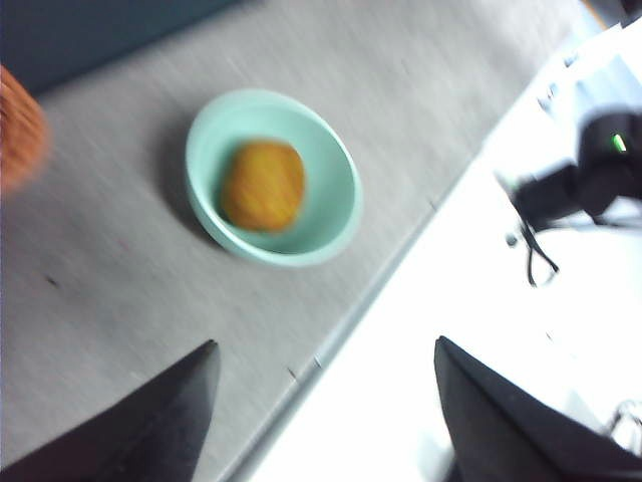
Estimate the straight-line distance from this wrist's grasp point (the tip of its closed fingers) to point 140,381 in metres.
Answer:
0.188

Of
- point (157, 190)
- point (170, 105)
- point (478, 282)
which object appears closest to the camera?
point (157, 190)

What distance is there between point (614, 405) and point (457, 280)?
0.798ft

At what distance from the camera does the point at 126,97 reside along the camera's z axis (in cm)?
31.6

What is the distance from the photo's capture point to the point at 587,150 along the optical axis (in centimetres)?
40.6

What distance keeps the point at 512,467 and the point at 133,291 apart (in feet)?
0.820

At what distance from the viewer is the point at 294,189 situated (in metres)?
0.317

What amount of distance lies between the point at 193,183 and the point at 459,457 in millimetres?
222

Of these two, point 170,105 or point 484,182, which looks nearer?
point 170,105

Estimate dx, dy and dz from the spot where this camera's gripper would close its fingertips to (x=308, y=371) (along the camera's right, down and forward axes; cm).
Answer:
(-1.5, 6.2, 20.0)

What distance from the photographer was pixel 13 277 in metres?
0.250

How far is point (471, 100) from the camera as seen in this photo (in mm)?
533

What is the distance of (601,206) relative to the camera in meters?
0.418

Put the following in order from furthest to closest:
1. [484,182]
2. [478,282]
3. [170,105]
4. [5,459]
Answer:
[484,182] → [478,282] → [170,105] → [5,459]

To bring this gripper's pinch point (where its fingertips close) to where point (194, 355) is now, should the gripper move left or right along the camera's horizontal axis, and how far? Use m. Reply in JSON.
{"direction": "left", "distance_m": 0.033}

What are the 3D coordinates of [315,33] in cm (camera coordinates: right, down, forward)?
(-1.3, -19.7, 43.4)

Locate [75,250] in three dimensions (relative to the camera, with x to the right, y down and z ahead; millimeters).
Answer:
(-149, 5, 269)

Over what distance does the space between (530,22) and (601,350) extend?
475mm

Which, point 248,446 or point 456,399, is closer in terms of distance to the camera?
point 456,399

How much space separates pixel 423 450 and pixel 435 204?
0.723ft

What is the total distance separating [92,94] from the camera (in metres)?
0.304

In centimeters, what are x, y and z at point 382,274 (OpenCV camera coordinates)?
(4.6, 2.8, 38.6)

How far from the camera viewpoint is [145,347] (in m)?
0.273

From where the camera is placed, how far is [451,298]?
1.368 ft

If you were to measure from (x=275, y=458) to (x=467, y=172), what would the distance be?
34.1cm

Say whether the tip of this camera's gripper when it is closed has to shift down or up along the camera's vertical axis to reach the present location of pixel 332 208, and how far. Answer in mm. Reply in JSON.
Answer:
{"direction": "up", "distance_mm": 55}

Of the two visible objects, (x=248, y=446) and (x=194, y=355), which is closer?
(x=194, y=355)
